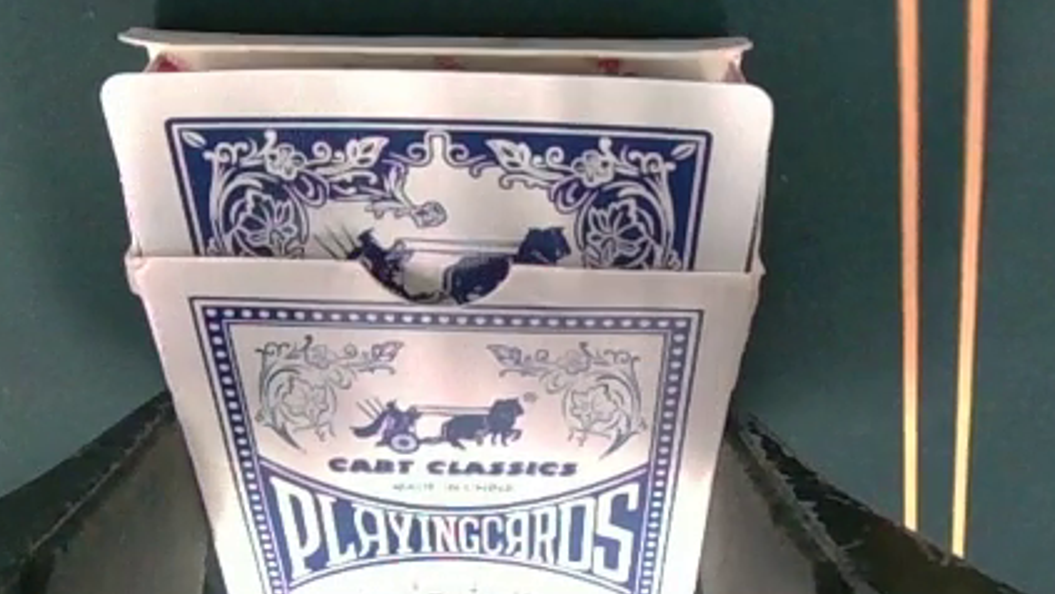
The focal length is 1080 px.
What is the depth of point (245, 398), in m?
0.120
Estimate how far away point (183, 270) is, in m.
0.112
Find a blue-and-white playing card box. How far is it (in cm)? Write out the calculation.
Location: (457, 450)
Edge pixels: (167, 378), (728, 394)
Size in pixels = √((728 − 167)² + (394 − 378)²) = 561 px
True size ≈ 6.3 cm
Distance from the camera = focal length × true size ÷ size in pixels = 1080 × 6.3 ÷ 561 = 12.1 cm
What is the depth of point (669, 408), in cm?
12.0
